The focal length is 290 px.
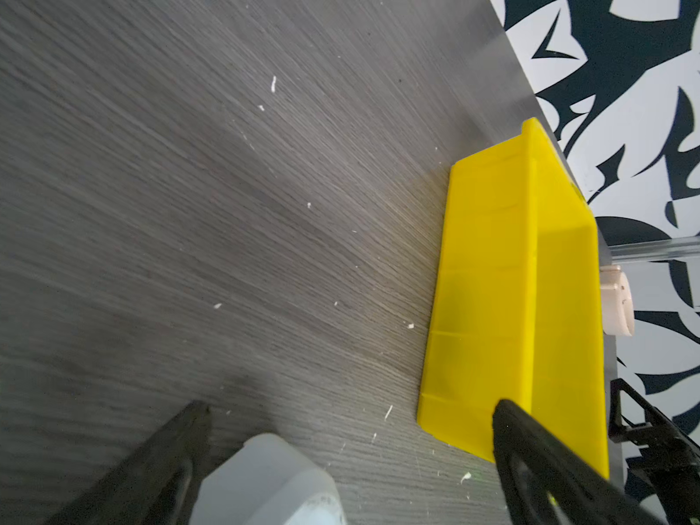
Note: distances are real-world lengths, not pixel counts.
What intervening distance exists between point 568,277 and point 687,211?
25.07 inches

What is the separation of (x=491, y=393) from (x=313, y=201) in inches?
6.14

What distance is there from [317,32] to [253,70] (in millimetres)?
64

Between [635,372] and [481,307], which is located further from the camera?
[635,372]

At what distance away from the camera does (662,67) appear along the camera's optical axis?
1.512 feet

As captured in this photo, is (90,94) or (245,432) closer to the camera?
(90,94)

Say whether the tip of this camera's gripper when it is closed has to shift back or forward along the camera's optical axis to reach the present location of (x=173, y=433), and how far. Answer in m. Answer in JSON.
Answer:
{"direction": "back", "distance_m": 0.019}

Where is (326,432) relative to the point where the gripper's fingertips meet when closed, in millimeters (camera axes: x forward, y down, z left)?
(72, 41, 10)

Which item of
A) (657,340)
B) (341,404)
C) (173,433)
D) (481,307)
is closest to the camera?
(173,433)

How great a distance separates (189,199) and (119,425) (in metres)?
0.088

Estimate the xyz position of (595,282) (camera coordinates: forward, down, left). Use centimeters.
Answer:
(29.6, 1.8, -24.3)

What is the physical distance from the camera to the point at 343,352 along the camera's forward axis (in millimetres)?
181

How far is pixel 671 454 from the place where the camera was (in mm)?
358

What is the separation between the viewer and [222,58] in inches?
5.84

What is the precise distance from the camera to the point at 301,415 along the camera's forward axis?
158 mm

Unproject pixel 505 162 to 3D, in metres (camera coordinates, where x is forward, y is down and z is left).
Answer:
(0.237, -0.075, -0.125)

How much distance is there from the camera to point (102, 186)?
112mm

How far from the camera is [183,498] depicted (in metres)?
0.082

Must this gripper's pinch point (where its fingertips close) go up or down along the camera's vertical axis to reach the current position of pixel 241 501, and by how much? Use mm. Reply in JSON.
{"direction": "down", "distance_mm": 30}

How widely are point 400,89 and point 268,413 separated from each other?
24.6 centimetres

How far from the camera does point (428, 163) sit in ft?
0.863

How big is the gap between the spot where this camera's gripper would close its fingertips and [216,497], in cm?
5.8

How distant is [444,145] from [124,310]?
0.915 feet

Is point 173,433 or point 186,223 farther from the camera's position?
point 186,223

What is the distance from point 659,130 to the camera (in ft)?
1.759

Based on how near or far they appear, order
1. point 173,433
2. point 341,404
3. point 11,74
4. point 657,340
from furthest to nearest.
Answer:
point 657,340
point 341,404
point 11,74
point 173,433

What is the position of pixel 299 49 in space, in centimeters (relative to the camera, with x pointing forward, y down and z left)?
(18.2, -12.7, 3.2)
